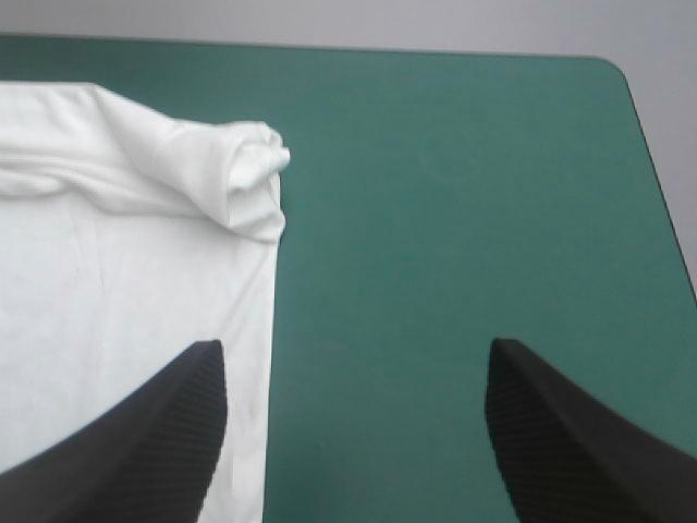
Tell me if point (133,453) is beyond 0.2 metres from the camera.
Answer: No
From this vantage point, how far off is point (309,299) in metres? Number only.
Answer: 0.441
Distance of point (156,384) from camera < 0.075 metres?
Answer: No
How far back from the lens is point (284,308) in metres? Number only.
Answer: 0.435
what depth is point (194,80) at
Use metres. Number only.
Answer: 0.523
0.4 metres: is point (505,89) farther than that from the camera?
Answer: Yes
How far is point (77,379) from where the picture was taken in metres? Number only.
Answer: 0.373
